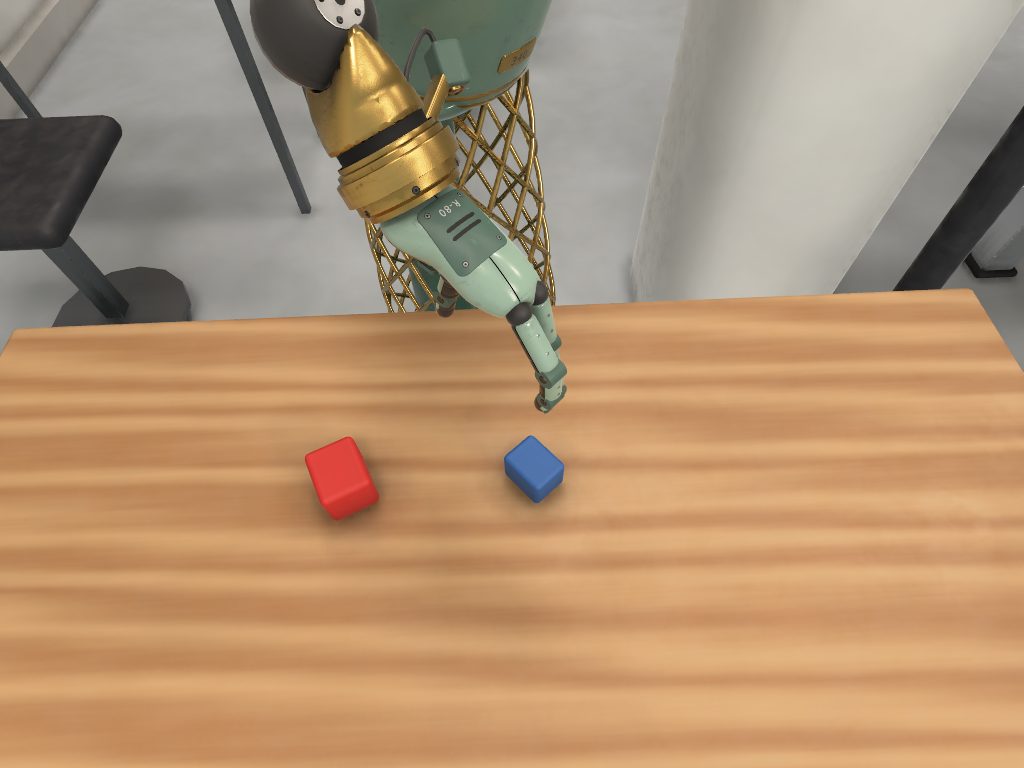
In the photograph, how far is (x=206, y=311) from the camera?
1.673 meters

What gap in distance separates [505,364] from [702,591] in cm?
31.5

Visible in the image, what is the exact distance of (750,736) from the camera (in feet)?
1.553

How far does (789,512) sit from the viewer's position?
0.575 m

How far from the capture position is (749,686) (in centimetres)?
49.3

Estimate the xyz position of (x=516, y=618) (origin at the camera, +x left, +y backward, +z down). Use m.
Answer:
(-0.004, -0.526, 0.212)

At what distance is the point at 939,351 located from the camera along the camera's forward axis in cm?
67.6

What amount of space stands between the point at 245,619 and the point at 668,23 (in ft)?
9.182

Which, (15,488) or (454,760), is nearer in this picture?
(454,760)

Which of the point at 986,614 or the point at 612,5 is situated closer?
the point at 986,614

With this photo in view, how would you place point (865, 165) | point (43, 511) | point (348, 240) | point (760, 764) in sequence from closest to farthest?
point (760, 764), point (43, 511), point (865, 165), point (348, 240)

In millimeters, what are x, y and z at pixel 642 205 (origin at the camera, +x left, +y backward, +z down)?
(-422, -1881, -577)

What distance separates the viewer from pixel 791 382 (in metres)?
0.656

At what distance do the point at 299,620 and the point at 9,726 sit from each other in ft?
0.795

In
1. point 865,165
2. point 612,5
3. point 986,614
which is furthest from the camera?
point 612,5

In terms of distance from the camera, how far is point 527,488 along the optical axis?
56.8cm

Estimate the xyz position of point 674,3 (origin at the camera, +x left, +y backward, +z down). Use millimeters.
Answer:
(-724, -2595, -1696)

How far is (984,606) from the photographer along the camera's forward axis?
52.4cm

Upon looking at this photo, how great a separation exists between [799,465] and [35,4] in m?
3.347

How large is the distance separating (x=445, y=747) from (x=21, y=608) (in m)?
0.415

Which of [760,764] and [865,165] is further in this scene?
[865,165]

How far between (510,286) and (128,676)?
19.42 inches

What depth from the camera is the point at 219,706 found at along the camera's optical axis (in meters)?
0.492
